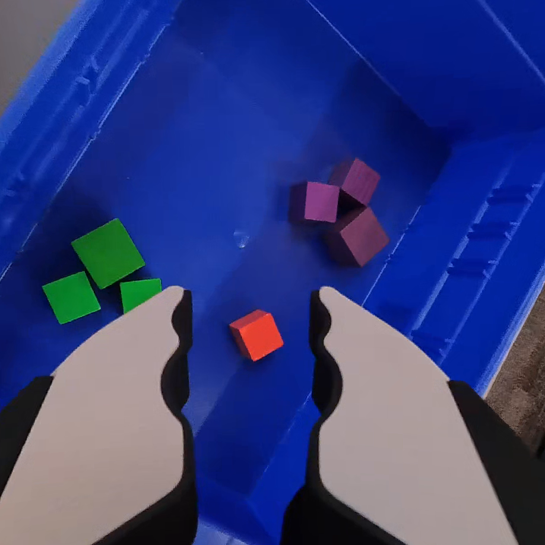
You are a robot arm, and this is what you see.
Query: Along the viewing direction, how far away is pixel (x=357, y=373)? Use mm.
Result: about 94 mm
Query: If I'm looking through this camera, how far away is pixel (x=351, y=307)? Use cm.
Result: about 11.8 cm
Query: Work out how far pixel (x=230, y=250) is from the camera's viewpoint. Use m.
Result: about 0.272 m
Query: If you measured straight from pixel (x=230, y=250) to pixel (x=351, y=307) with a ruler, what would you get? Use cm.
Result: about 16.2 cm
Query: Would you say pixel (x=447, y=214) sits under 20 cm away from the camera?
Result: no
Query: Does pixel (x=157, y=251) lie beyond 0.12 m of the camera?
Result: yes
